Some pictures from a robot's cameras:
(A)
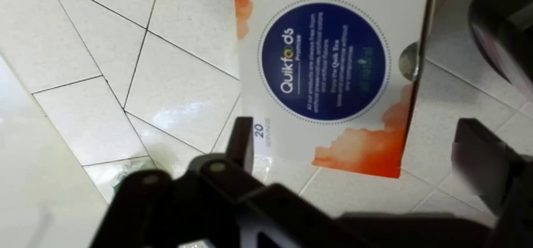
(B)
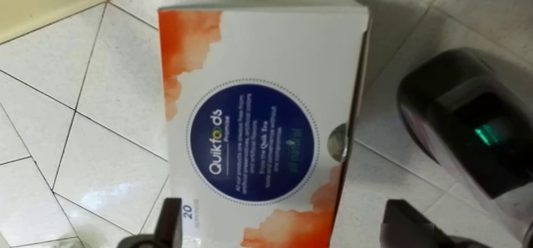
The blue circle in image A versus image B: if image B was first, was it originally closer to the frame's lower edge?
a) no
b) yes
b
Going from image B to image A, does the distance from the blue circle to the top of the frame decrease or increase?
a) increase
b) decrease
b
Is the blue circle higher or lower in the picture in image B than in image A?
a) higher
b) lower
b
